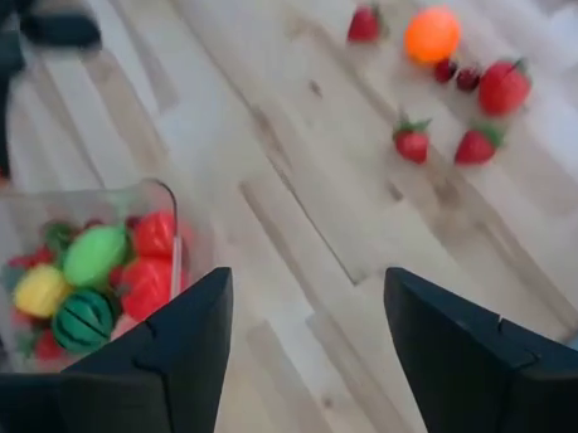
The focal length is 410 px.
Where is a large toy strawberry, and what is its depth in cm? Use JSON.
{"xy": [504, 89], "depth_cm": 36.7}
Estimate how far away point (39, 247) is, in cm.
47.1
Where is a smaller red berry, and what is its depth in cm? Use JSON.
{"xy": [446, 69], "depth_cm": 40.3}
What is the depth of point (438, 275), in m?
0.375
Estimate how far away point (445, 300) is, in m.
0.084
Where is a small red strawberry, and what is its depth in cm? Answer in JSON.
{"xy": [481, 140], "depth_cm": 37.2}
